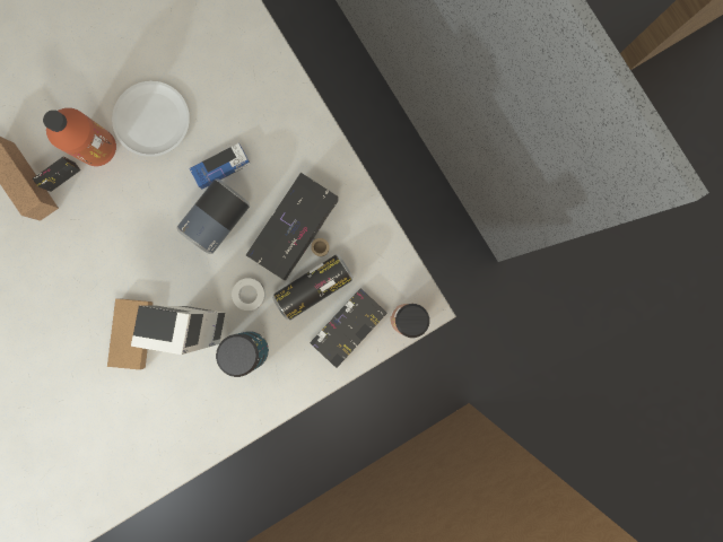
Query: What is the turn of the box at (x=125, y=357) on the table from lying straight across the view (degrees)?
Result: 84°
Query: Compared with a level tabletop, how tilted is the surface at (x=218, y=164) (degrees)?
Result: 0°
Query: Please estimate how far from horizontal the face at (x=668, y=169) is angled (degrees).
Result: 90°
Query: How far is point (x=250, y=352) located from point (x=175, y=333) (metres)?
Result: 0.147 meters
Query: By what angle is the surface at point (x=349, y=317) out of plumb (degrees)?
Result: 90°
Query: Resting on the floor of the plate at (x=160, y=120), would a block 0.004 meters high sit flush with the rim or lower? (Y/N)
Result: Y
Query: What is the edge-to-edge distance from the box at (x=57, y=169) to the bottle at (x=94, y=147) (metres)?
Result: 0.011 meters
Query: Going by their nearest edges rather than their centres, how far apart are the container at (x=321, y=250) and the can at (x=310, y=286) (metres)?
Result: 0.009 meters
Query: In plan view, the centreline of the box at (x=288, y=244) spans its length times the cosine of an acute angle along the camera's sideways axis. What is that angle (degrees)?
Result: 57°
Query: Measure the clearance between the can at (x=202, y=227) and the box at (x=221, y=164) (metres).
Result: 0.007 meters
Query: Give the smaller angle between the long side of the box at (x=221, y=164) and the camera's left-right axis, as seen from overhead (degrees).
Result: 28°
